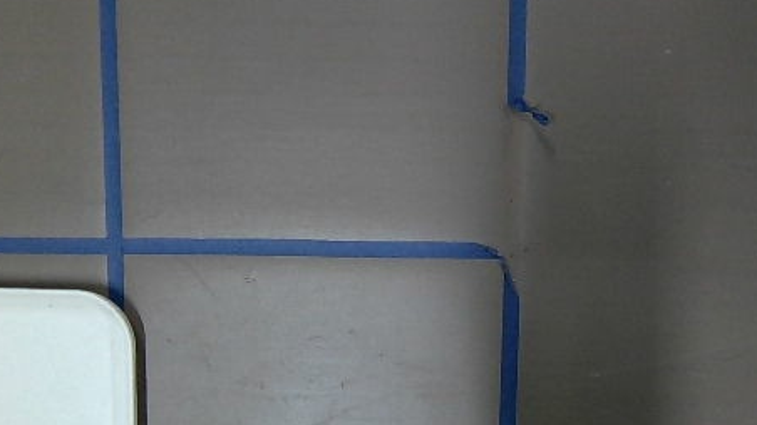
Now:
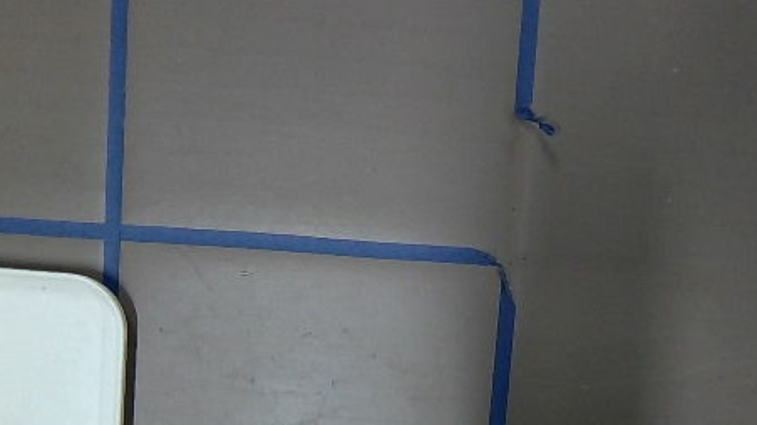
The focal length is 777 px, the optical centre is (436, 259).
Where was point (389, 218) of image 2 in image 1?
[388, 217]
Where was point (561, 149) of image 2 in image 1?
[557, 139]
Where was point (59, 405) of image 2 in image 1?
[73, 421]
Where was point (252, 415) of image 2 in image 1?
[264, 421]
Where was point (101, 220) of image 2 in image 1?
[102, 234]
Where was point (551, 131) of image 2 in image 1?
[546, 121]
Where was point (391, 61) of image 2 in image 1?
[381, 59]
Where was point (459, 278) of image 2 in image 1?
[462, 273]
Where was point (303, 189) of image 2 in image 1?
[301, 193]
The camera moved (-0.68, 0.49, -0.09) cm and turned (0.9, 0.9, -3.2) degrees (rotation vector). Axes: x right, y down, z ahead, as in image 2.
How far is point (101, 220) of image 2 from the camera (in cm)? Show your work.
In image 1: (102, 234)
Lens distortion: small
Without the rotation = (102, 234) rotated by (-0.9, -0.9, 3.2) degrees = (89, 227)
Parallax in x = 89 - 101 = -12 px
Pixels from centre = 89 - 436 = -347 px
Depth = (focal length * move right - pixels from centre * move ahead) / parallax = (777 * (-0.68) - (-347) * (-0.09)) / (-12) = (-528.36 - 31.23) / (-12) = -559.59 / (-12) = 46.6 cm
